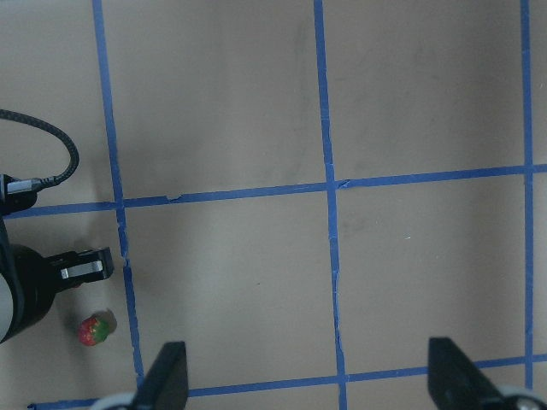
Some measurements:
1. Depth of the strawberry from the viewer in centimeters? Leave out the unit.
44.2
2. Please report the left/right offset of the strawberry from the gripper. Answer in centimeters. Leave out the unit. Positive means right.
-21.6
